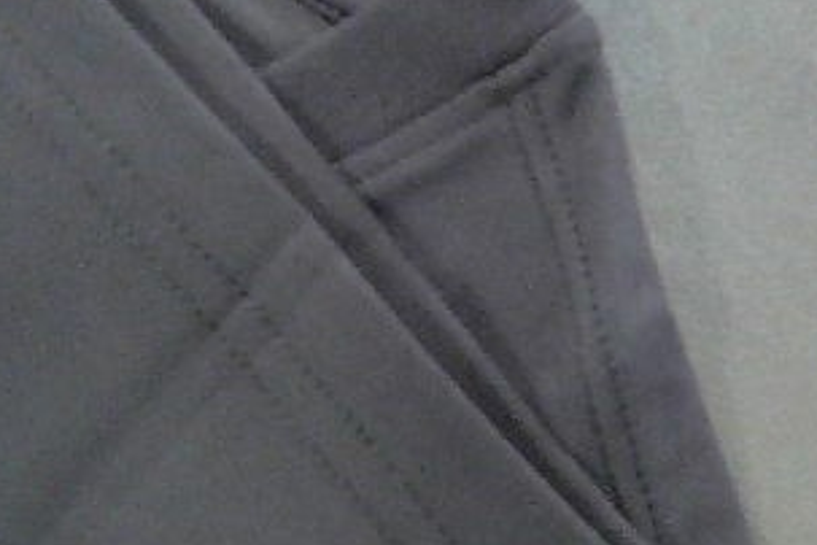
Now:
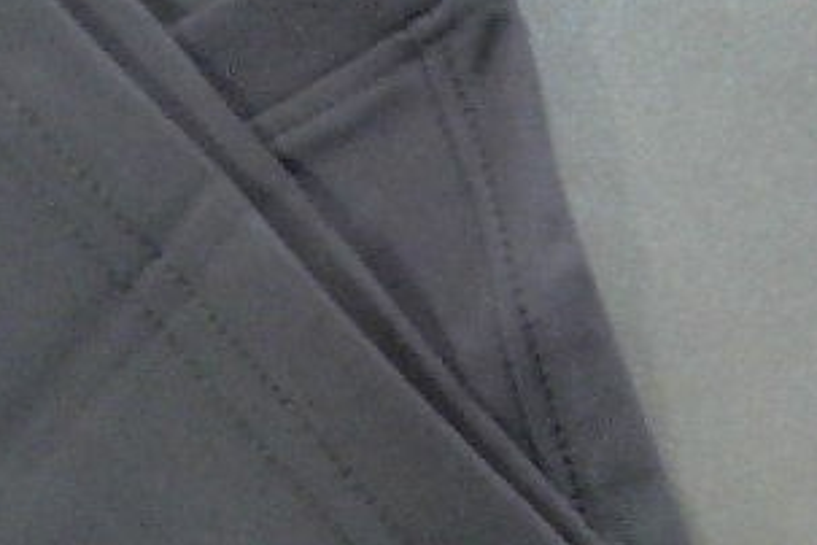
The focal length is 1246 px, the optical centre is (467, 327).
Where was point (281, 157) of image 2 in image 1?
[369, 201]
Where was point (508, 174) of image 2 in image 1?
[593, 220]
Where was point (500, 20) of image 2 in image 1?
[586, 68]
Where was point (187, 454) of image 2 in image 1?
[271, 492]
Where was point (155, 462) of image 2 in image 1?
[239, 500]
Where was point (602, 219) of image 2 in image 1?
[685, 266]
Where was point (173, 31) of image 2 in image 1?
[263, 75]
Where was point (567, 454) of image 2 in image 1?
[650, 499]
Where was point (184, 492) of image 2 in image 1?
[268, 530]
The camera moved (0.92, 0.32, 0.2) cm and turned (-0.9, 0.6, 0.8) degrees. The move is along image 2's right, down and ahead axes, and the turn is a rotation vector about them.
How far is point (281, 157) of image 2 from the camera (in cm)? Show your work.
Match in image 1: (369, 201)
Lens distortion: small
Without the rotation = (369, 201) rotated by (0.9, -0.6, -0.8) degrees = (354, 183)
Shift in x = 354 - 281 = 73 px
Pixels from centre = 354 - 467 = -113 px
Depth = (focal length · move right - pixels from centre · move ahead) / shift = (1246 · 0.92 - (-113) · 0.2) / 73 = (1146.32 - (-22.6)) / 73 = 1168.92 / 73 = 16.0 cm
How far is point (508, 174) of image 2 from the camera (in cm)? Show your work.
Match in image 1: (593, 220)
Lens distortion: small
Without the rotation = (593, 220) rotated by (0.9, -0.6, -0.8) degrees = (578, 199)
Shift in x = 578 - 508 = 70 px
Pixels from centre = 578 - 467 = 111 px
Depth = (focal length · move right - pixels from centre · move ahead) / shift = (1246 · 0.92 - 111 · 0.2) / 70 = (1146.32 - 22.2) / 70 = 1124.12 / 70 = 16.1 cm
